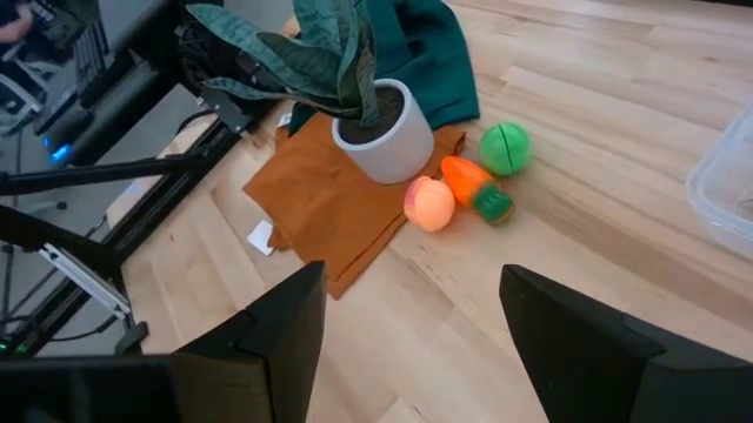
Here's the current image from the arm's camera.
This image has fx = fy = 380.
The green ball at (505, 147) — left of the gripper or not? no
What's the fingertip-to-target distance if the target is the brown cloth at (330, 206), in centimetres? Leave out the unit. 36.2
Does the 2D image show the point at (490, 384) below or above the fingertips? below
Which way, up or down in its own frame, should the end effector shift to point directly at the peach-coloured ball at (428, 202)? down
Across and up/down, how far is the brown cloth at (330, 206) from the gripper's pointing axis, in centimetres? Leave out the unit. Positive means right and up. [-6.4, -9.8]
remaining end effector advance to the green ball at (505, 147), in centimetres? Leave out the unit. 25.7
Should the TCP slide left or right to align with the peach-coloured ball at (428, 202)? right
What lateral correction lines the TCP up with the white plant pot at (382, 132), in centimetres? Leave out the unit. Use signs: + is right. -0.1
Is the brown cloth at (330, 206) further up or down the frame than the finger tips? up
